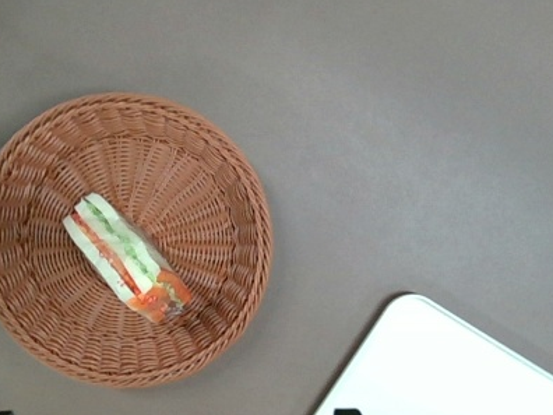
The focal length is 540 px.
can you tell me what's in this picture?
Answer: a round brown woven basket with something in it sits on a grey surface, with part of a flat white object at the bottom right.
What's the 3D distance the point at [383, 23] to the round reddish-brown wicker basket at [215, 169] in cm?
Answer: roughly 23.3 centimeters
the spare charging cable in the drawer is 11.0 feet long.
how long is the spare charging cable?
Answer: the spare charging cable is 11.0 feet long.
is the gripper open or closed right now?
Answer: it looks open
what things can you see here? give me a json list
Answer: ["round woven basket", "sandwich", "white flat object with a rounded corner", "grey surface", "black gripper tips"]
